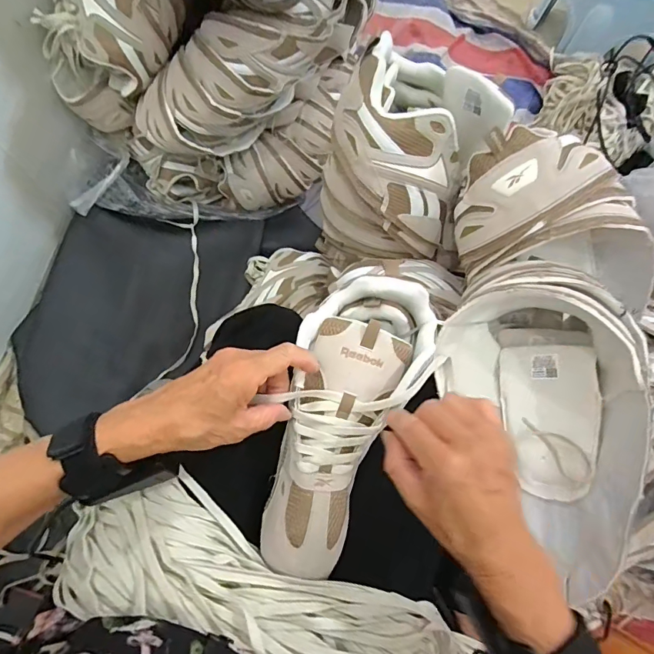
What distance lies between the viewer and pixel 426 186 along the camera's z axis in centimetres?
47.0

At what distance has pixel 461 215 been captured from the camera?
18.95 inches

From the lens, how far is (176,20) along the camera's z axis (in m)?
0.613

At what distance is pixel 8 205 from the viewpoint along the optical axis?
66.8 cm

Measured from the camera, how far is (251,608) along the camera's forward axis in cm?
34.3

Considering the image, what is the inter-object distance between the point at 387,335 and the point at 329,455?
113 millimetres

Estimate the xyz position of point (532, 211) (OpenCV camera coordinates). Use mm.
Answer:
(204, -114, 430)

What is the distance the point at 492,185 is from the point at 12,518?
478 millimetres

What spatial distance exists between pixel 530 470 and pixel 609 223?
0.830 ft

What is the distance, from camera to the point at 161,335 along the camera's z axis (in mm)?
732

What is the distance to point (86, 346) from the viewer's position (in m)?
0.707

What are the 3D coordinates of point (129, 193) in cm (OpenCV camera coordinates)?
(-33.9, -22.9, 74.3)

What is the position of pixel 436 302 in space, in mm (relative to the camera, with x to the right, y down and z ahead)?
(127, -28, 503)

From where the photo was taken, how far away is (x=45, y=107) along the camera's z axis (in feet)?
2.184

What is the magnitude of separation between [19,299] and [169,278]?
0.256m

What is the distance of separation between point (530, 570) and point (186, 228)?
0.688 metres

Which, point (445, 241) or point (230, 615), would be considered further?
point (445, 241)

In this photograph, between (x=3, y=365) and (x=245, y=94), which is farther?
(x=3, y=365)

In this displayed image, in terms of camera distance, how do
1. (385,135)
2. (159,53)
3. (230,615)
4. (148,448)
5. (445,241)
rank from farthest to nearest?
(159,53) → (445,241) → (385,135) → (230,615) → (148,448)

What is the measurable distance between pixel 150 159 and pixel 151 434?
608 mm

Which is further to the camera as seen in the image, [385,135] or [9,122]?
[9,122]

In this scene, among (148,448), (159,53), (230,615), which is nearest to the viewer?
(148,448)

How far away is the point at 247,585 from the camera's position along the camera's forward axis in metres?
0.356
